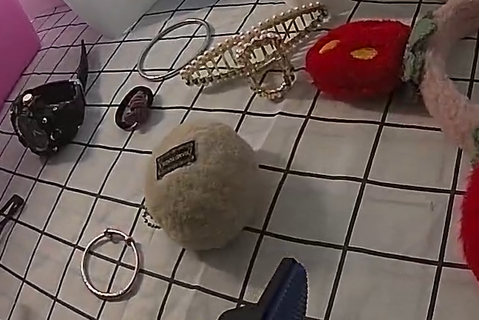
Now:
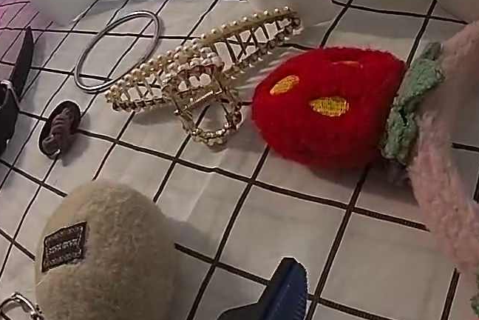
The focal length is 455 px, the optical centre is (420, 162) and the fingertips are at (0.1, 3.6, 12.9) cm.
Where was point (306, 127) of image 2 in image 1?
[350, 66]
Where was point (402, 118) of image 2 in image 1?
[413, 53]
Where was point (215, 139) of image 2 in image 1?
[276, 94]
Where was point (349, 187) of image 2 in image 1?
[379, 111]
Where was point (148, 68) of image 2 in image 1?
[210, 53]
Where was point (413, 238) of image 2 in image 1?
[427, 137]
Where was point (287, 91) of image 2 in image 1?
[333, 48]
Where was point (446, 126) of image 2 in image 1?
[442, 57]
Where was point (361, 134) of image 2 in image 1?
[388, 66]
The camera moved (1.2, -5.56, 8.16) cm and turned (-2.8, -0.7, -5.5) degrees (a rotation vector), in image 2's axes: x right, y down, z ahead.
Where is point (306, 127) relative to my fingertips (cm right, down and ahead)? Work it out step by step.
Match in image 1: (350, 66)
Lens distortion: small
Without the rotation = (350, 66) rotated by (2.8, 0.7, 5.5) degrees = (366, 37)
Shift in y = 37 - 127 = -90 px
Pixels from centre = 37 - 162 = -125 px
Depth = (focal length · move down - pixels from centre · move ahead) / shift = (455 · (-5.56) - (-125) · 8.16) / (-90) = (-2529.8 - (-1020)) / (-90) = -1509.8 / (-90) = 16.8 cm
Right of the camera = (x - centre x) · depth / focal length = (306 - 420) · 16.8 / 455 = -4.2 cm
Down from the camera = (y - centre y) · depth / focal length = (127 - 162) · 16.8 / 455 = -1.3 cm
From the fingertips = (right, down, depth) - fingertips = (-4.2, -1.3, 16.8) - (0.1, 3.6, 12.9) = (-4.3, -4.9, 3.9) cm
Would closing now pinch that exact spot? no
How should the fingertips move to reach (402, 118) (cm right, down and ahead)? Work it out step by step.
Match in image 1: (413, 53)
Lens distortion: small
Without the rotation = (413, 53) rotated by (2.8, 0.7, 5.5) degrees = (430, 29)
Shift in y = 29 - 118 = -89 px
Pixels from centre = 29 - 162 = -133 px
Depth = (focal length · move down - pixels from centre · move ahead) / shift = (455 · (-5.56) - (-133) · 8.16) / (-89) = (-2529.8 - (-1085.28)) / (-89) = -1444.52 / (-89) = 16.2 cm
Right of the camera = (x - centre x) · depth / focal length = (402 - 420) · 16.2 / 455 = -0.6 cm
Down from the camera = (y - centre y) · depth / focal length = (118 - 162) · 16.2 / 455 = -1.6 cm
From the fingertips = (right, down, depth) - fingertips = (-0.6, -1.6, 16.2) - (0.1, 3.6, 12.9) = (-0.7, -5.2, 3.3) cm
Would closing now pinch that exact spot? no
